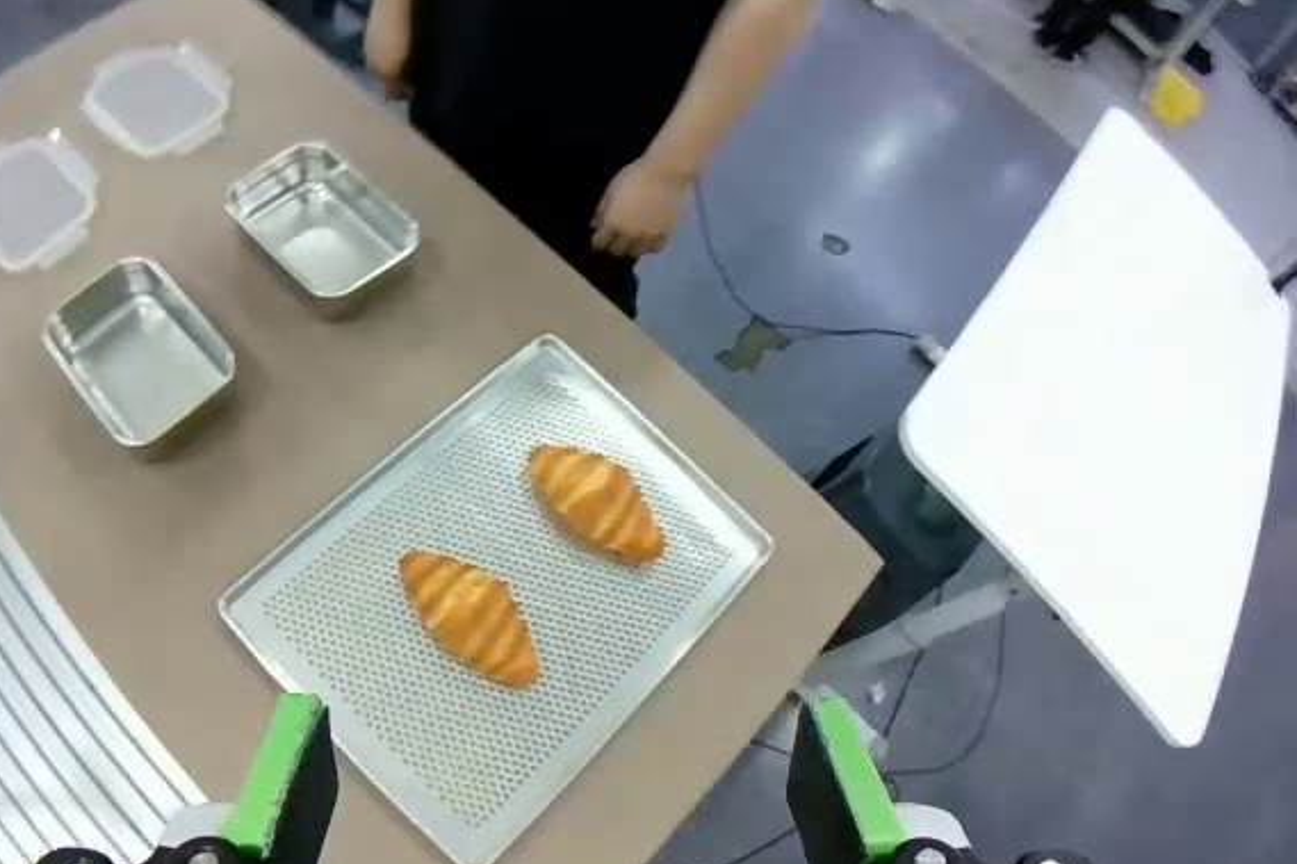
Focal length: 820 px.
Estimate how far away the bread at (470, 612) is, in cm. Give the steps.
True span ~ 14.5 cm
Edge pixels: (409, 552), (535, 677)
Span in pixels = sqrt((535 - 409)**2 + (677 - 552)**2) = 177 px
Distance from the camera = focal length * true span / span in pixels = 820 * 14.5 / 177 = 67.2 cm
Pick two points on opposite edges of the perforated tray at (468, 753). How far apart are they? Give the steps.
True span ~ 30.6 cm
Edge pixels: (379, 467), (627, 715)
Span in pixels = sqrt((627 - 379)**2 + (715 - 467)**2) = 351 px
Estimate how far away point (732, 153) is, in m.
2.246
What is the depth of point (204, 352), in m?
0.715
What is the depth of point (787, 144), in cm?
232.3
